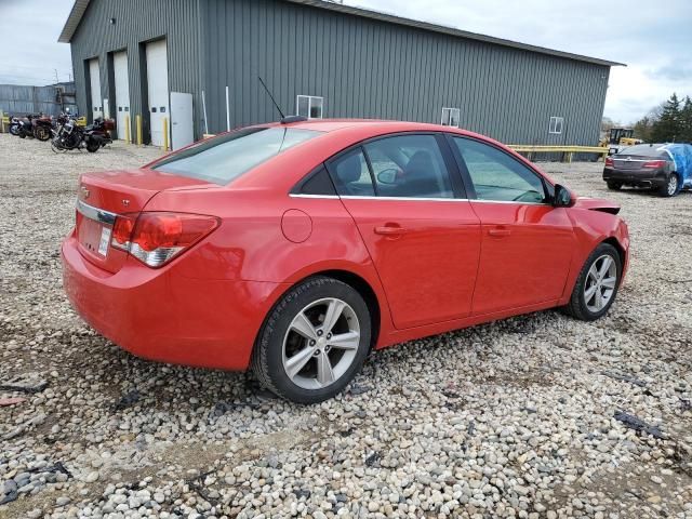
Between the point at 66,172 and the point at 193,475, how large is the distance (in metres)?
13.0

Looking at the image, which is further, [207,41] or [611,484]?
[207,41]

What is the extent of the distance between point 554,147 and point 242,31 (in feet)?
50.4

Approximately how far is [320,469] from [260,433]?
16.5 inches

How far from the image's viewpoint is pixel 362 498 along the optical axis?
2.38m

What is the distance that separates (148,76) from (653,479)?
22.6m

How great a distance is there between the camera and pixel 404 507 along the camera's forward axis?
7.70 ft

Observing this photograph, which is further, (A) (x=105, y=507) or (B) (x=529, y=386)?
(B) (x=529, y=386)

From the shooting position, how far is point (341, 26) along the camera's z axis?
18844mm

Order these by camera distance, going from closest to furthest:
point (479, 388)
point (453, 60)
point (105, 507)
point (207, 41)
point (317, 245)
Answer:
1. point (105, 507)
2. point (317, 245)
3. point (479, 388)
4. point (207, 41)
5. point (453, 60)

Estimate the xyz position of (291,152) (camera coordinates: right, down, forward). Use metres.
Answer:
(-0.29, -0.57, 3.01)

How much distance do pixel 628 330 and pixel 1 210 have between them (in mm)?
8429

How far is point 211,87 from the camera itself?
1711 centimetres

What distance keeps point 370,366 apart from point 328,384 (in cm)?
58

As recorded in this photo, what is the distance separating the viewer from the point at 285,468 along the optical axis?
8.33 ft

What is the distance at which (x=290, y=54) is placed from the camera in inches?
707

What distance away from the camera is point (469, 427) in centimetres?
294

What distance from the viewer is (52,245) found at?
6.27 meters

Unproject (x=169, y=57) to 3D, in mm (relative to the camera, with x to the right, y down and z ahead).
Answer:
(-6022, -6869, 19047)

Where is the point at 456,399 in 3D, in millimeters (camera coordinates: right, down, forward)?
(643, 813, 3246)

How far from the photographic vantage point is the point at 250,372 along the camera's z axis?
11.2 ft

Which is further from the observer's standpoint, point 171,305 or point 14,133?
point 14,133

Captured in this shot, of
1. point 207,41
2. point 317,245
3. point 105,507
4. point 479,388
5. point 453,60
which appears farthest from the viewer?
point 453,60
